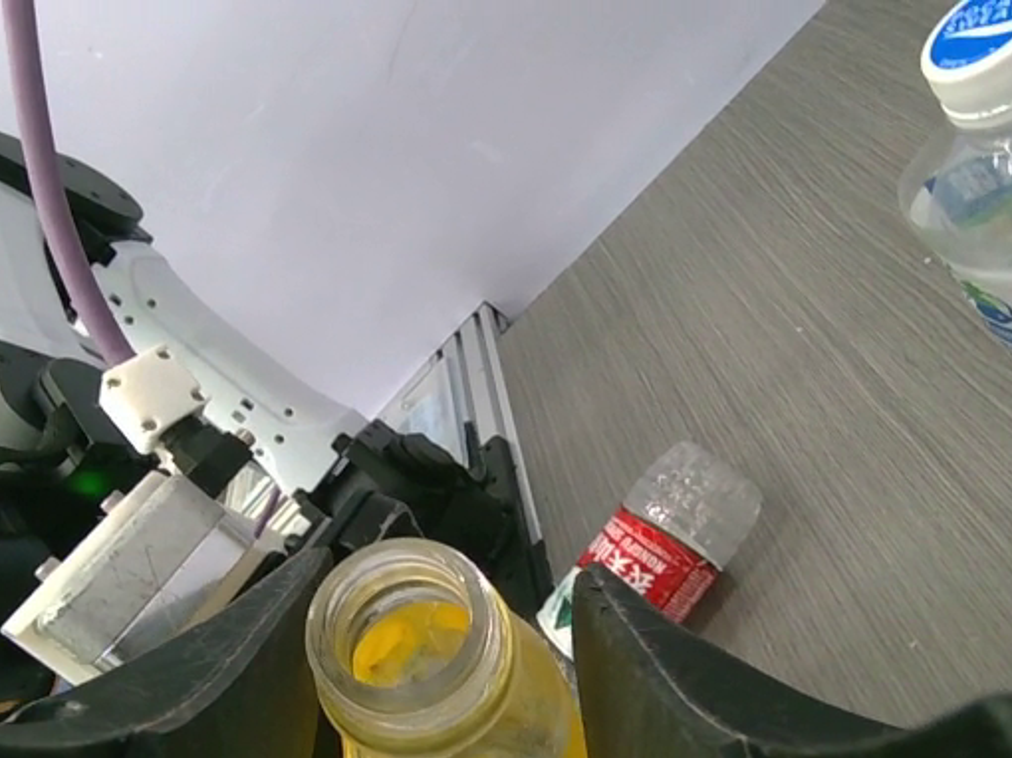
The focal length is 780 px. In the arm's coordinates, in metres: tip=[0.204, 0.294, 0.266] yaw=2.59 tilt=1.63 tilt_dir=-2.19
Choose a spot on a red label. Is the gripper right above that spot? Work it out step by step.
Red label: pixel (661, 566)
Spot straight below the gripper: (448, 569)
Gap right in the image ≈ -0.070 m (measured in the arm's xy plane; from this camera angle, the point appears right of the landing spot)
Gap up in the image ≈ 0.150 m
Image right, in the arm's axes = (cos(yaw), sin(yaw)) = (cos(2.59), sin(2.59)) = (-0.852, 0.524)
Image up, in the arm's axes = (-sin(yaw), cos(yaw)) = (-0.524, -0.852)
Move = gap right × image right + gap up × image up = -0.070 × (-0.852, 0.524) + 0.150 × (-0.524, -0.852) = (-0.019, -0.164) m
New position = tip + move = (0.204, 0.294) + (-0.019, -0.164) = (0.185, 0.130) m
Distance to move = √((-0.019)² + (-0.164)²) = 0.165 m
Lined up (within 0.02 m)? 0.165 ≥ 0.02, so no
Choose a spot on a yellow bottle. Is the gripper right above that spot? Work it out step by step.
Yellow bottle: pixel (449, 703)
Spot straight below the gripper: (448, 569)
Gap right in the image ≈ 0.001 m
Gap up in the image ≈ -0.028 m
Image right, in the arm's axes = (cos(yaw), sin(yaw)) = (cos(2.59), sin(2.59)) = (-0.852, 0.524)
Image up, in the arm's axes = (-sin(yaw), cos(yaw)) = (-0.524, -0.852)
Move = gap right × image right + gap up × image up = 0.001 × (-0.852, 0.524) + (-0.028) × (-0.524, -0.852) = (0.014, 0.024) m
New position = tip + move = (0.204, 0.294) + (0.014, 0.024) = (0.218, 0.318) m
Distance to move = √(0.014² + 0.024²) = 0.028 m
Lined up (within 0.02 m)? 0.028 ≥ 0.02, so no
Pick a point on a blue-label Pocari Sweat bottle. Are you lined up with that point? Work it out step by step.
Blue-label Pocari Sweat bottle: pixel (1001, 187)
Spot straight below the gripper: (448, 569)
Gap right in the image ≈ 0.118 m
Gap up in the image ≈ 0.098 m
Image right, in the arm's axes = (cos(yaw), sin(yaw)) = (cos(2.59), sin(2.59)) = (-0.852, 0.524)
Image up, in the arm's axes = (-sin(yaw), cos(yaw)) = (-0.524, -0.852)
Move = gap right × image right + gap up × image up = 0.118 × (-0.852, 0.524) + 0.098 × (-0.524, -0.852) = (-0.152, -0.022) m
New position = tip + move = (0.204, 0.294) + (-0.152, -0.022) = (0.052, 0.272) m
Distance to move = √((-0.152)² + (-0.022)²) = 0.154 m
Lined up (within 0.02 m)? 0.154 ≥ 0.02, so no
